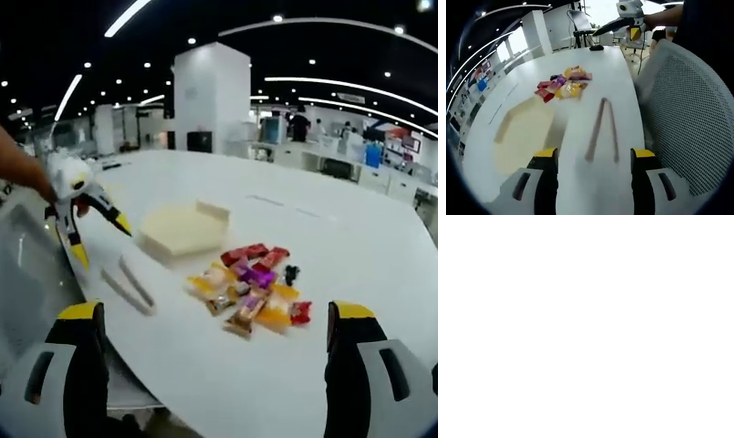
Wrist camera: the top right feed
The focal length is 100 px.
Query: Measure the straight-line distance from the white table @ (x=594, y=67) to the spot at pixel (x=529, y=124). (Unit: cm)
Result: Just about 31.2 centimeters.
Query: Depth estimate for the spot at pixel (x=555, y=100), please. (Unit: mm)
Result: The camera is 256 millimeters from the spot at pixel (x=555, y=100).
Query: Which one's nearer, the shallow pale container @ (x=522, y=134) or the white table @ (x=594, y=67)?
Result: The shallow pale container, by the look of it.
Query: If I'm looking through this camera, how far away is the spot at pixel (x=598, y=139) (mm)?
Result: Looks like 168 millimeters.
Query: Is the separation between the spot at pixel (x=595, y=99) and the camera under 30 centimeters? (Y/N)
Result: Y
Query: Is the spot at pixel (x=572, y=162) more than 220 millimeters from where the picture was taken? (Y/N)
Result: N
